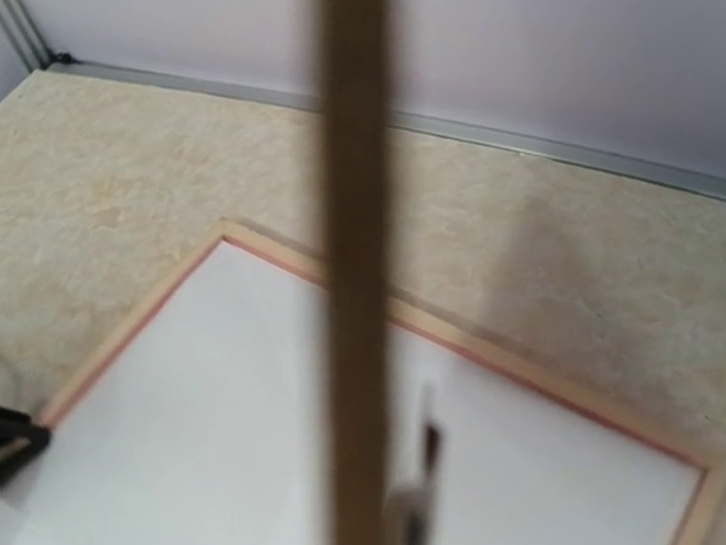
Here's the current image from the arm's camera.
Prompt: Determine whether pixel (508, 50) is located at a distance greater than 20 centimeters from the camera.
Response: Yes

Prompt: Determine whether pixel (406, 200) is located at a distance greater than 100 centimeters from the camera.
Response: No

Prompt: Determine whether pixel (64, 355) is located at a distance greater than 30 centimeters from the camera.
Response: Yes

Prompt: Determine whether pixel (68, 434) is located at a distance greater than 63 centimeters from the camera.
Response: No

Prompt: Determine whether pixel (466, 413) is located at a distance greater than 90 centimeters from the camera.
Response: No

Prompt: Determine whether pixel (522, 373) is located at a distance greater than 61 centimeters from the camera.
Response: No

